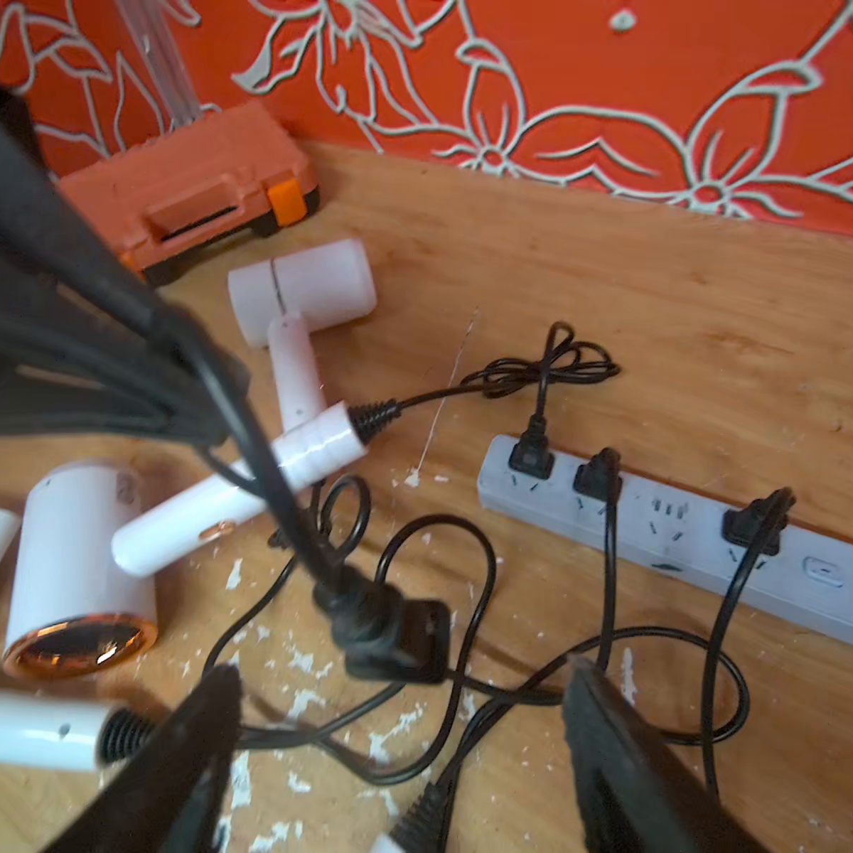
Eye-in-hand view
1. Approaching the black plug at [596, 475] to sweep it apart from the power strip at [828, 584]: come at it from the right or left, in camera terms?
Right.
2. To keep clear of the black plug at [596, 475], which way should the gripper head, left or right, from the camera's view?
Left.
